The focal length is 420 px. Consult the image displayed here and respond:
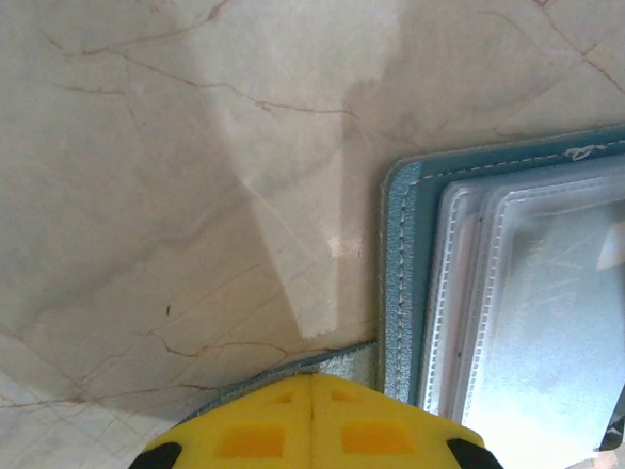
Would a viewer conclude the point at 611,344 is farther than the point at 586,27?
Yes

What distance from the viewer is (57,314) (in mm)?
68

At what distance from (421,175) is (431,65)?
0.02 meters

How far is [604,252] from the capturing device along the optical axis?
0.301 feet

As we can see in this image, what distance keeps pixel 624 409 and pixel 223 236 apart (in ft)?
0.45

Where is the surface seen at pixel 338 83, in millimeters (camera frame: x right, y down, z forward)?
(4, -24, 67)

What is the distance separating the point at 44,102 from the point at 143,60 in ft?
0.05

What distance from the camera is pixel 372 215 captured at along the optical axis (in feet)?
0.26

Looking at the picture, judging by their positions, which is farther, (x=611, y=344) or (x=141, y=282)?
(x=611, y=344)

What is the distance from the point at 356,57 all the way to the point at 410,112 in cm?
1.4

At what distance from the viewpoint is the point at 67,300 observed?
68mm

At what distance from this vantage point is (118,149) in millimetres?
61

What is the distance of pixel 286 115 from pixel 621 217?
2.96 inches

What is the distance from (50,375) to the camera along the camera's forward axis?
7.3 centimetres

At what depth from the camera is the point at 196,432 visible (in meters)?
0.07

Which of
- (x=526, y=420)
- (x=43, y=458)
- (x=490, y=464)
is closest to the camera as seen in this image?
(x=490, y=464)

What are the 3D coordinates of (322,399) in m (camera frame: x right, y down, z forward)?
(0.002, 0.030, 0.077)

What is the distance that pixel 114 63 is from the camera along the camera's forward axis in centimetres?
5.6

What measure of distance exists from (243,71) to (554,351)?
0.309 feet

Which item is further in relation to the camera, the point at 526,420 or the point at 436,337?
the point at 526,420

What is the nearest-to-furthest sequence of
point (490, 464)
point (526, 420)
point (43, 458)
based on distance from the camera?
point (490, 464), point (43, 458), point (526, 420)

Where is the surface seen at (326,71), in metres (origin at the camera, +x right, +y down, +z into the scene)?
(0.002, -0.025, 0.066)

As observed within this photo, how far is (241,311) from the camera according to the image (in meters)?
0.08
